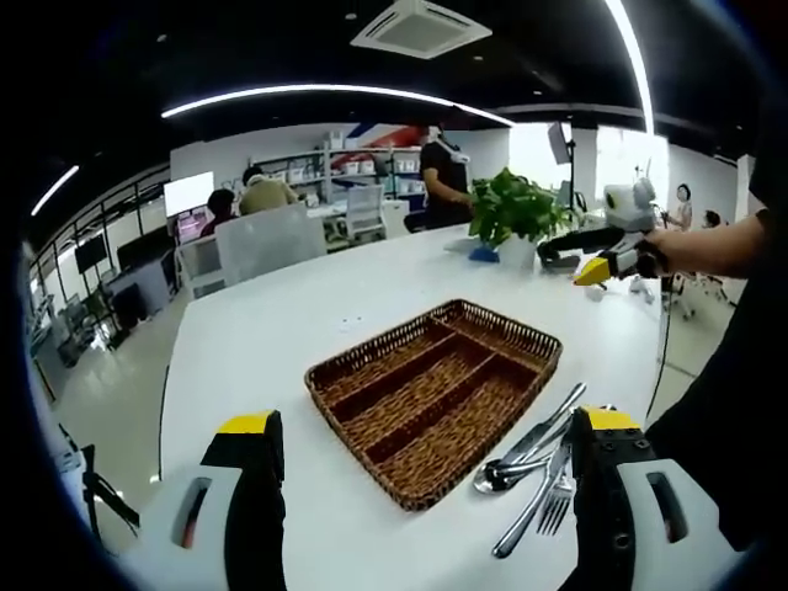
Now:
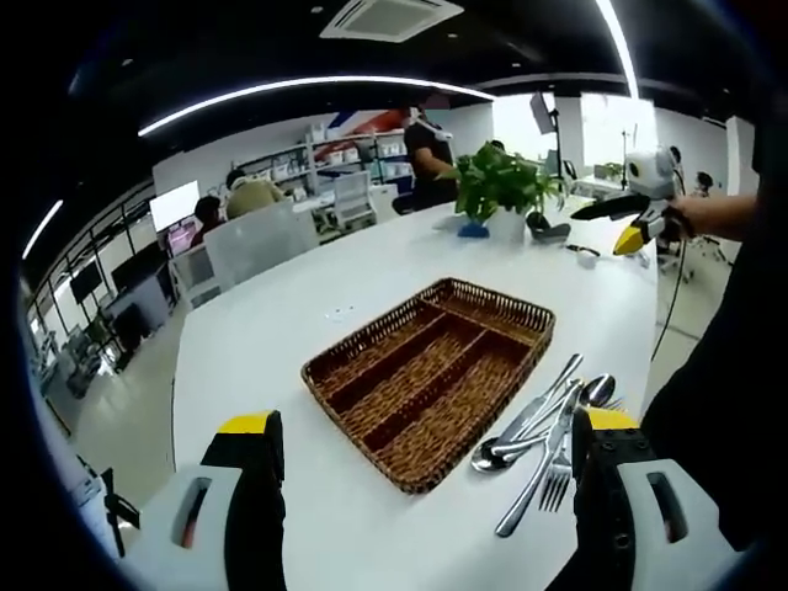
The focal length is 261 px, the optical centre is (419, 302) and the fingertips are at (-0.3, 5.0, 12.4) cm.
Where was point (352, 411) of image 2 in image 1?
[354, 422]
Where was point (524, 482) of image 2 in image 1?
[524, 505]
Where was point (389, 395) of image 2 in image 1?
[392, 410]
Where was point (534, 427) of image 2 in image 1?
[536, 452]
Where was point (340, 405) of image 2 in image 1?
[342, 415]
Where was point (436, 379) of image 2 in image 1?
[443, 398]
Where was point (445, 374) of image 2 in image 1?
[451, 394]
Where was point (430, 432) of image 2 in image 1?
[432, 450]
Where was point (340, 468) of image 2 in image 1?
[340, 477]
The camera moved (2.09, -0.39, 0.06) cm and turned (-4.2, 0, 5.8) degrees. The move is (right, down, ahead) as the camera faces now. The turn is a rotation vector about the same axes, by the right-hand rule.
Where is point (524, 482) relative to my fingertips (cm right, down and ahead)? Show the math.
Match in image 1: (524, 505)
Lens distortion: too large to triangulate
Estimated depth ≈ 22.2 cm
Right of the camera ≈ 11.7 cm
Down from the camera ≈ 20.1 cm
Offset = (right, down, depth) - fingertips = (11.7, 20.1, 22.2) - (-0.3, 5.0, 12.4) = (12.0, 15.1, 9.8) cm
Between the fingers? no
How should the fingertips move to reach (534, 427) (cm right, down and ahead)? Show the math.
Match in image 1: (536, 452)
Lens distortion: too large to triangulate
Estimated depth ≈ 28.0 cm
Right of the camera ≈ 14.7 cm
Down from the camera ≈ 15.9 cm
Offset = (right, down, depth) - fingertips = (14.7, 15.9, 28.0) - (-0.3, 5.0, 12.4) = (15.0, 10.9, 15.6) cm
Between the fingers? no
